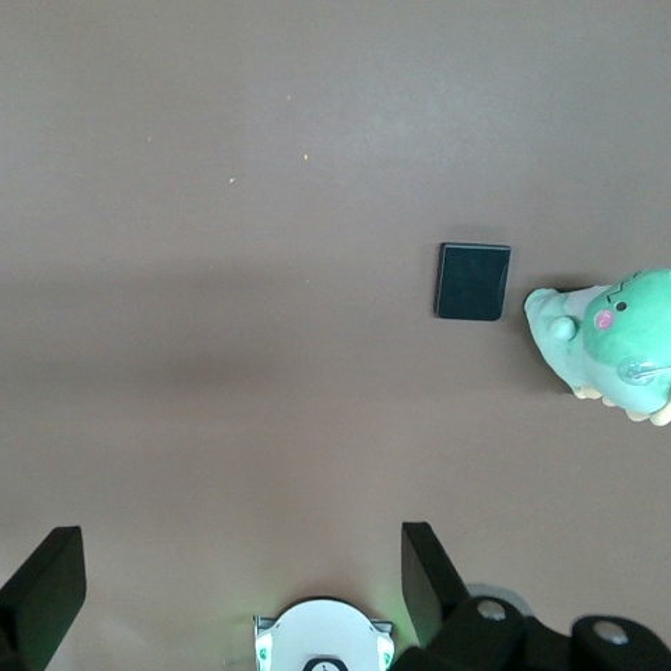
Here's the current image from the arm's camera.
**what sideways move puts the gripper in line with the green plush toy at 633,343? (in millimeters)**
304 right

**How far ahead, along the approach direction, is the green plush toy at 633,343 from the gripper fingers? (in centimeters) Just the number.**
27.6

